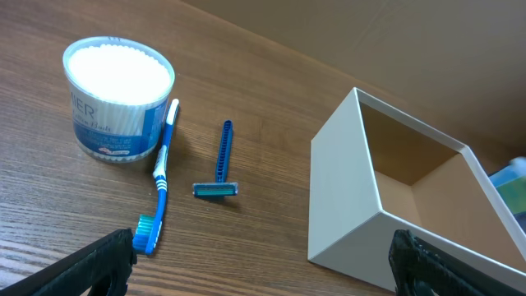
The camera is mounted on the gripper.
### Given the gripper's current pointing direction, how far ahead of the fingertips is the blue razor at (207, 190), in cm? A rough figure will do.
~14 centimeters.

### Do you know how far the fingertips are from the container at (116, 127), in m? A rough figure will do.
~0.17 meters.

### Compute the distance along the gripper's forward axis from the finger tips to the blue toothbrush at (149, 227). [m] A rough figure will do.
~0.10 meters.

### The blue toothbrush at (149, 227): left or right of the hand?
Left.

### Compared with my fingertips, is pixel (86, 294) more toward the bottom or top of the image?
Bottom.

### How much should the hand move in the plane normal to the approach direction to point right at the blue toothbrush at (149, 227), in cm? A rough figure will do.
Left 9 centimeters and down 8 centimeters.

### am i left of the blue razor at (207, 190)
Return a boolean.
False

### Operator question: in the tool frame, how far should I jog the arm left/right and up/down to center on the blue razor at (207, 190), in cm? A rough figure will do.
Left 5 centimeters and down 8 centimeters.

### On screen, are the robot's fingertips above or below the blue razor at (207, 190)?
Below.

